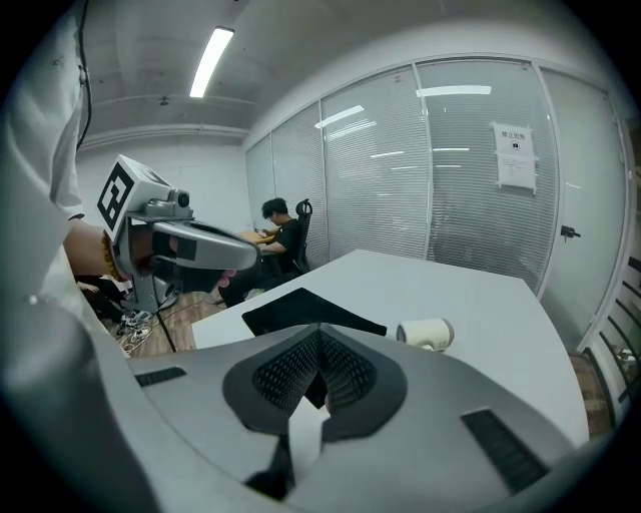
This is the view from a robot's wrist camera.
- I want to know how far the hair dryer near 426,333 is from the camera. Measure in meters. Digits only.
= 0.25
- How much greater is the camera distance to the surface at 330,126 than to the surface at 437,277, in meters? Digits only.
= 0.82
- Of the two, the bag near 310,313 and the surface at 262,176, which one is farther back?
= surface at 262,176
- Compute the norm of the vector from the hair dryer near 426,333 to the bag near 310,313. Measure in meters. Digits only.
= 0.30
